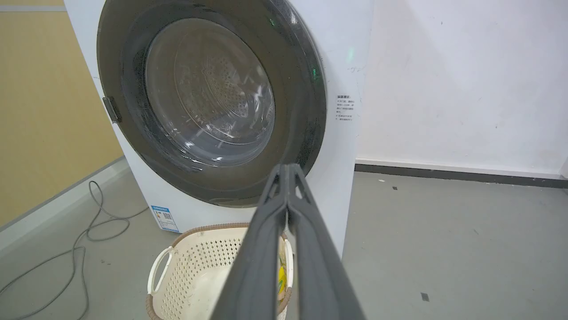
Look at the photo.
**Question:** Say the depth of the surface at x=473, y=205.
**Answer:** 79.7cm

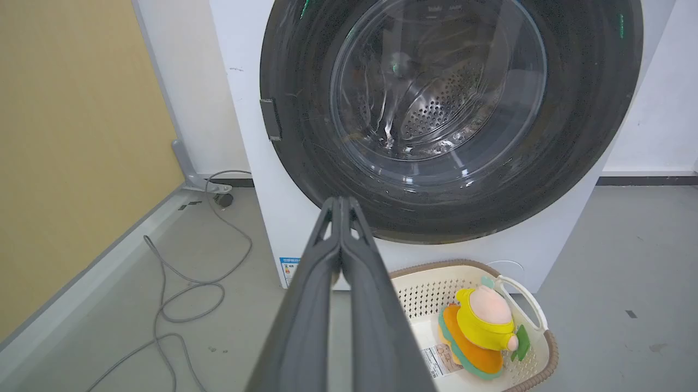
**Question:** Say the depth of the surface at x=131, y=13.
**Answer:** 77.9cm

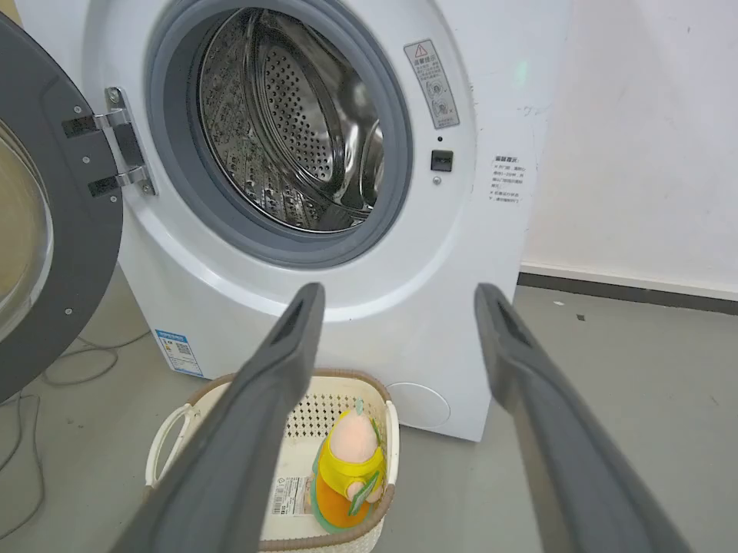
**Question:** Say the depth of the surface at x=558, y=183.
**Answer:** 81.4cm

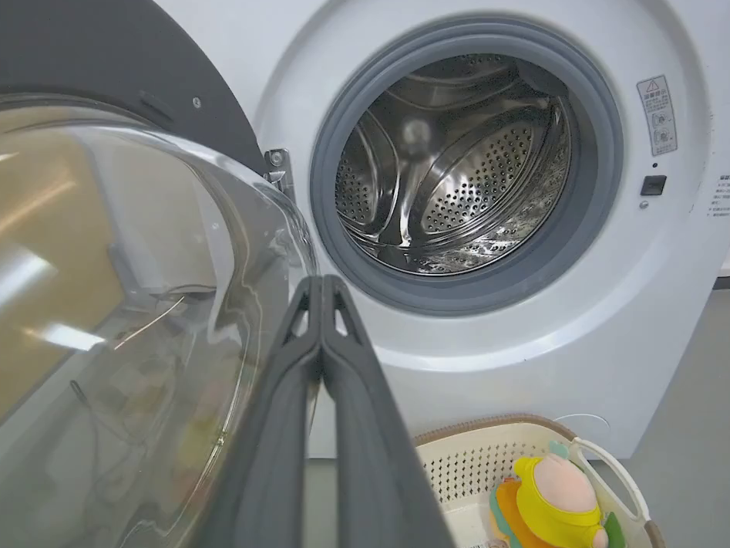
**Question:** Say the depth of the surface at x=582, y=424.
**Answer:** 58.8cm

